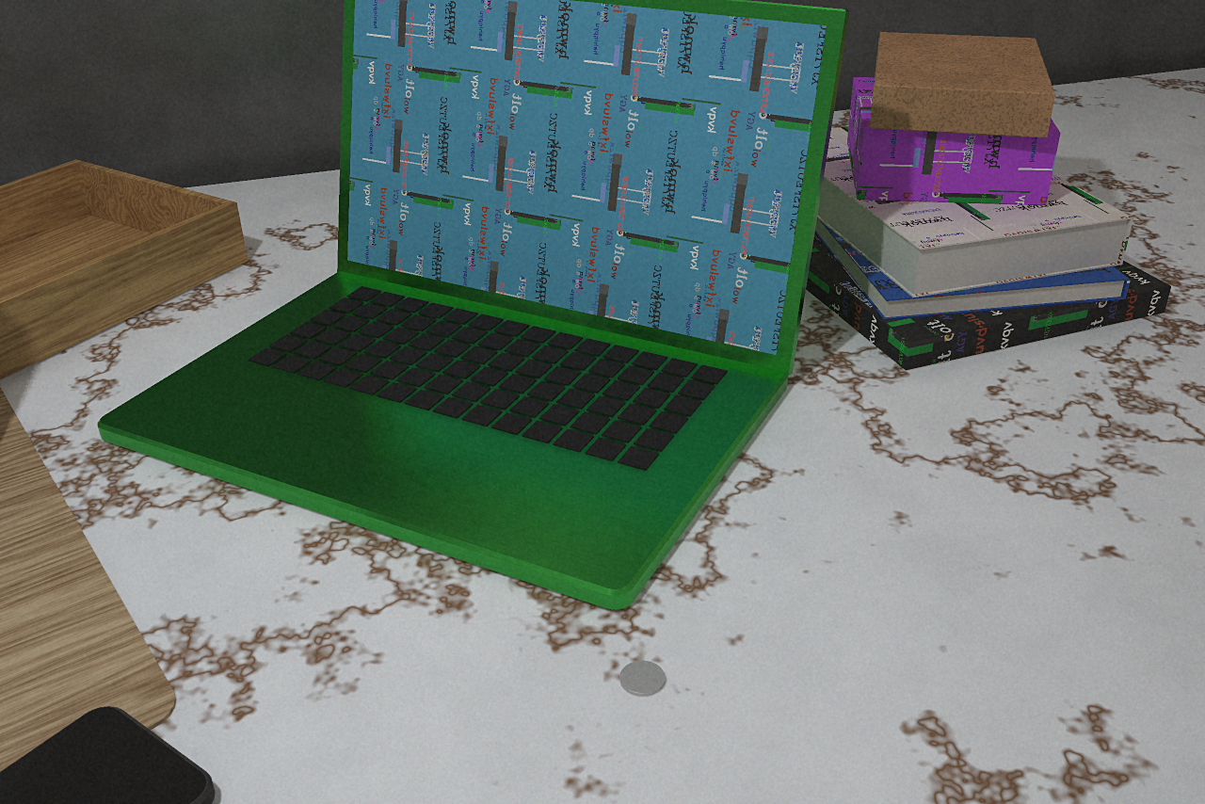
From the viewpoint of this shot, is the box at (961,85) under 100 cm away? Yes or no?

yes

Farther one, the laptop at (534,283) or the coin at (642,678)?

That's the laptop.

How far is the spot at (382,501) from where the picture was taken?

Its depth is about 56.3 cm.

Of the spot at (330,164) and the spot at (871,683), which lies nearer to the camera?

The spot at (871,683) is the nearer one.

